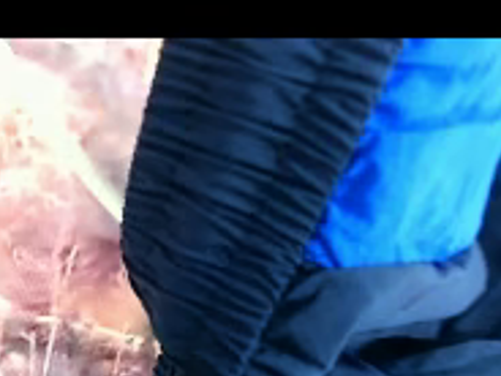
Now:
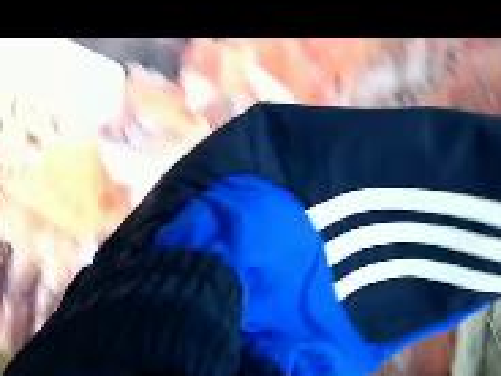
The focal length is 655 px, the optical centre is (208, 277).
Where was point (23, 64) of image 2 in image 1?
out of view
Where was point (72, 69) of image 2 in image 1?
out of view
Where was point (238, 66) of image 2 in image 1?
out of view
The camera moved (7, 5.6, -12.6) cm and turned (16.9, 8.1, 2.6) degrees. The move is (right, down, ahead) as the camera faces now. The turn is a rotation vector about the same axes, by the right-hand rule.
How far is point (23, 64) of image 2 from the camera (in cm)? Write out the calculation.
Match in image 1: out of view, so can't triangulate
Estimated depth ~ 37.3 cm
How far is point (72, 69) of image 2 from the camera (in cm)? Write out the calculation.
Match in image 1: out of view, so can't triangulate
Estimated depth ~ 39.3 cm
